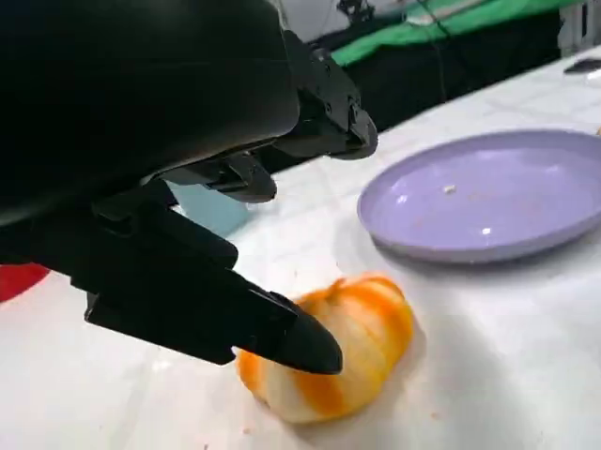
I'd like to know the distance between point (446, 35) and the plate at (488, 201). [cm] Best guess: 63.7 centimeters.
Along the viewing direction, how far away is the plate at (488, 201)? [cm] Depth: 30.9 centimeters.
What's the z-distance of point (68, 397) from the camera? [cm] I'd say 28.2 centimeters.
